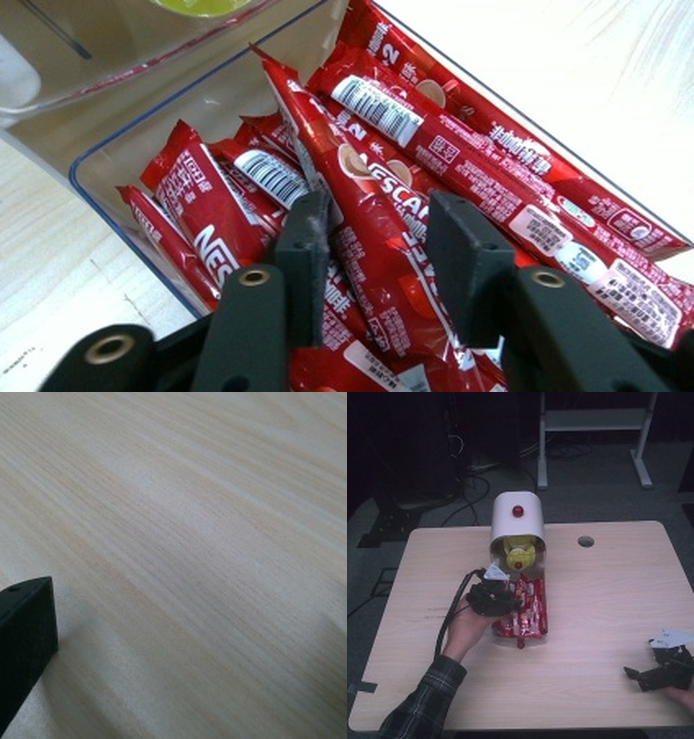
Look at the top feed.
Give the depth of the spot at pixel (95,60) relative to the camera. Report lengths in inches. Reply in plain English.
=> Looking through the camera, the spot at pixel (95,60) is about 3.3 in away.
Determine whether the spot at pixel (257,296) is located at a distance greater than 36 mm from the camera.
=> Yes.
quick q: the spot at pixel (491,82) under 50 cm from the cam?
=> Yes.
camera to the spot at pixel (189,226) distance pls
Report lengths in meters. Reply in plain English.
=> From where the picture was taken, the spot at pixel (189,226) is about 0.102 m away.
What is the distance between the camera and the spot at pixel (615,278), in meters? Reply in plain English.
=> Seen from the camera, the spot at pixel (615,278) lies at a depth of 0.107 m.
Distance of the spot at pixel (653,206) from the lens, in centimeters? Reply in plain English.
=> The range from the camera to the spot at pixel (653,206) is 19.6 cm.
